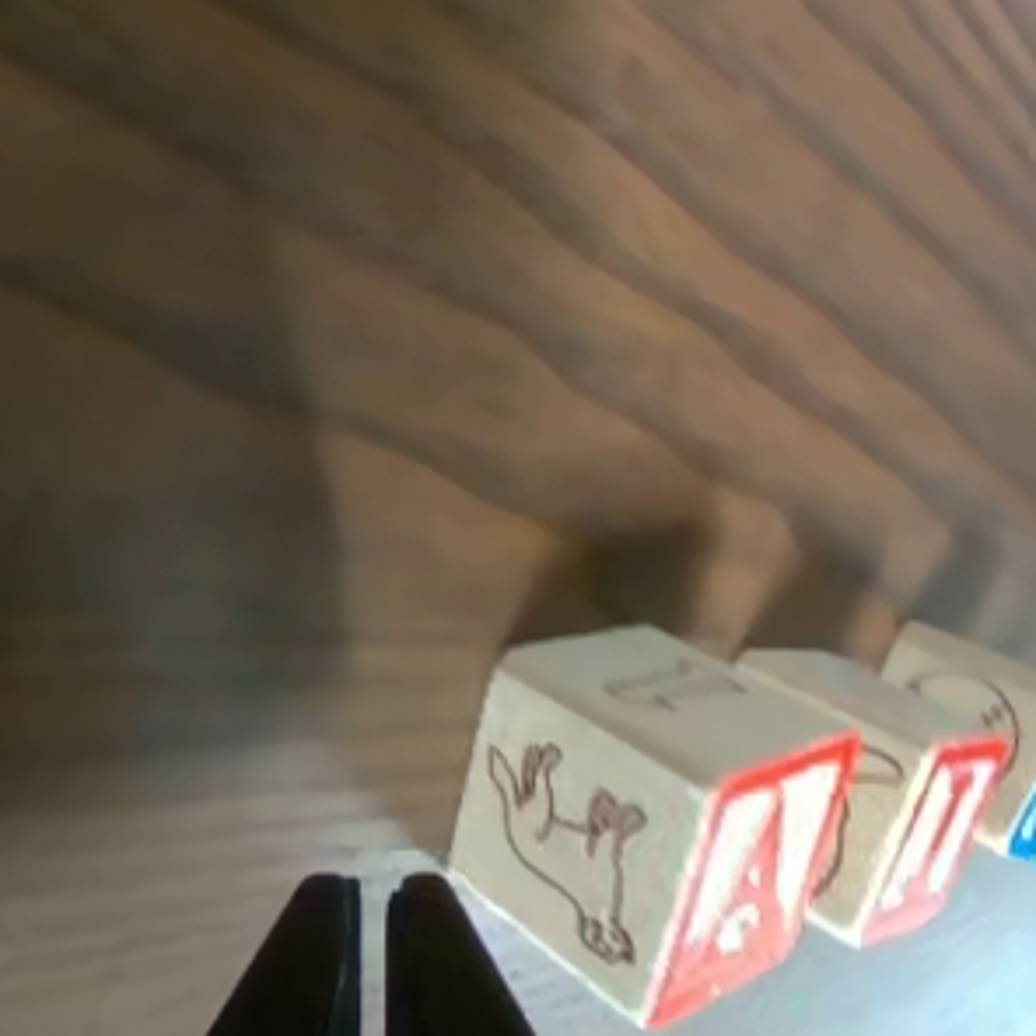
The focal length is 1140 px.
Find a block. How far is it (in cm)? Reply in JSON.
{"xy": [656, 775], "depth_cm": 11.1}
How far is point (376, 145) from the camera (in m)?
0.10
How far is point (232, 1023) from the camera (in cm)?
6.7
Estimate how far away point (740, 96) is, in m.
0.12
